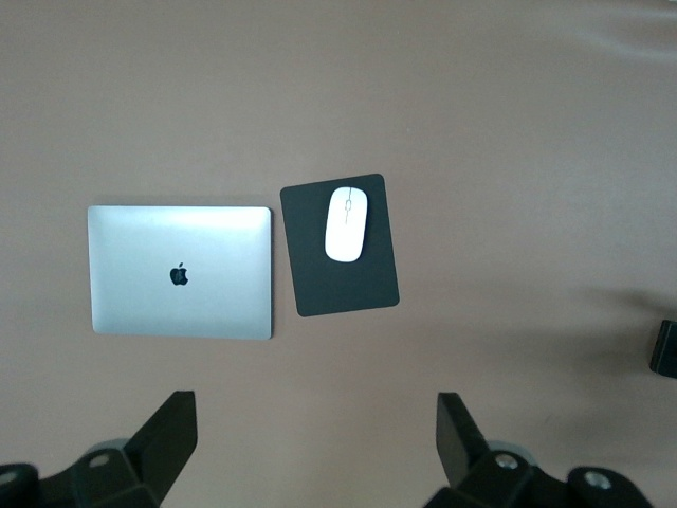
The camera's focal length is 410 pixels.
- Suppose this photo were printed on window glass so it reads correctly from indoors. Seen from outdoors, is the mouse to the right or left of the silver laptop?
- Left
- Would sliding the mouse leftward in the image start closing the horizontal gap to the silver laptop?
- Yes
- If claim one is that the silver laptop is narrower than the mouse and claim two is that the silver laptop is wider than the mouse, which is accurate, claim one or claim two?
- Claim two
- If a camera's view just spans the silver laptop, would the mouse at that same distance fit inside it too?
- Yes
